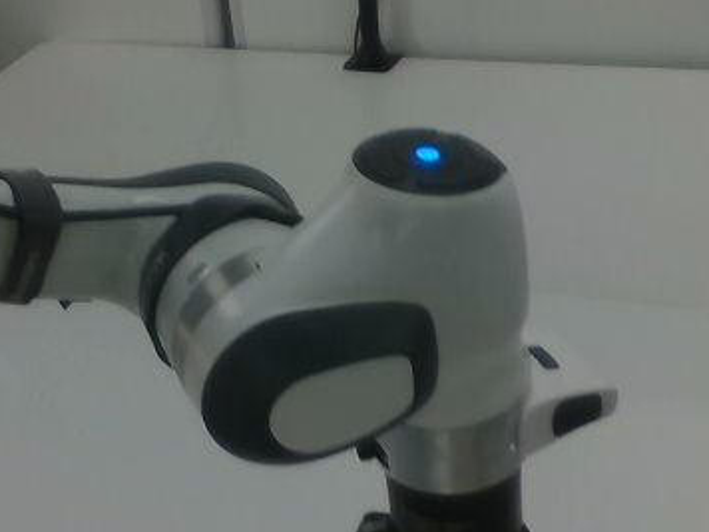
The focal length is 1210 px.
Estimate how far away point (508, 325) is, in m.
0.569
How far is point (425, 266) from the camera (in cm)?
53.6
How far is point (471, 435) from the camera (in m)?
0.597
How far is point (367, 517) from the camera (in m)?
0.737
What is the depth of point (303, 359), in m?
0.524
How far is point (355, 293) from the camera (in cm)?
53.4
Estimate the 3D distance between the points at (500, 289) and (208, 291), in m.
0.134
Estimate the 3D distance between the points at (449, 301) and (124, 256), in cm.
16.8
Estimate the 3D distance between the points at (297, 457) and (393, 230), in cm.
11.2
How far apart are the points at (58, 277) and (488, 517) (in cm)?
26.0
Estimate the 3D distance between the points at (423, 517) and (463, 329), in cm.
13.7
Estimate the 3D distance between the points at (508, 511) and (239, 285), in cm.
21.6
